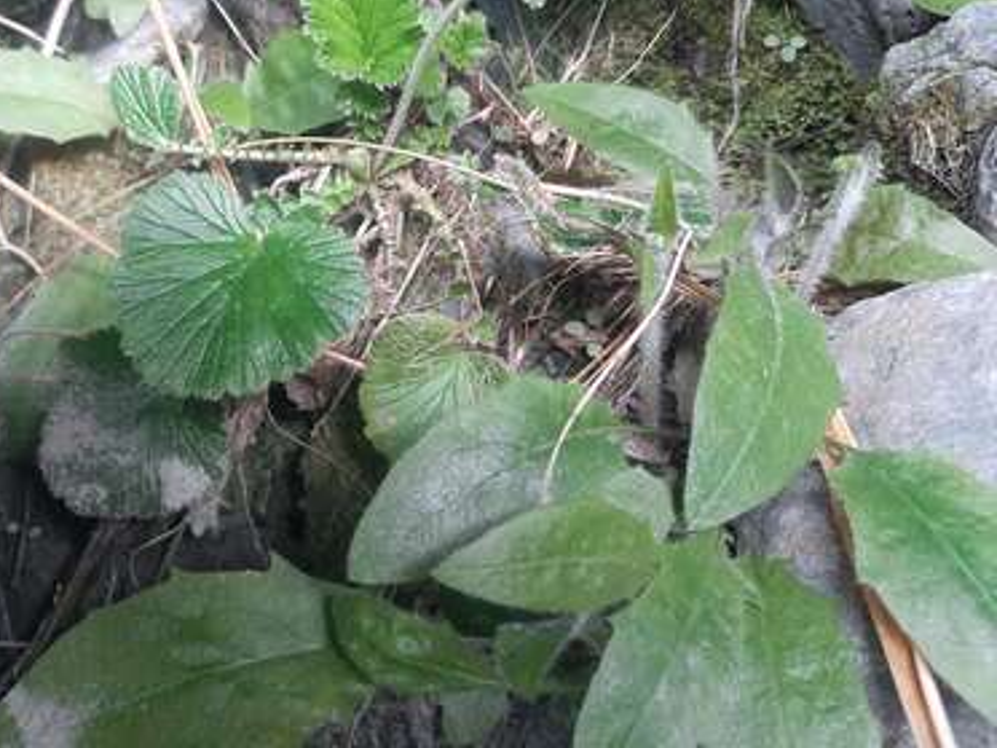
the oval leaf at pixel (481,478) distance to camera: 32.1 centimetres
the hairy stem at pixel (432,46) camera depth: 36.3 centimetres
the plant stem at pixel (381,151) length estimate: 9.8 centimetres
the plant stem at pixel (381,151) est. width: 0.2 centimetres
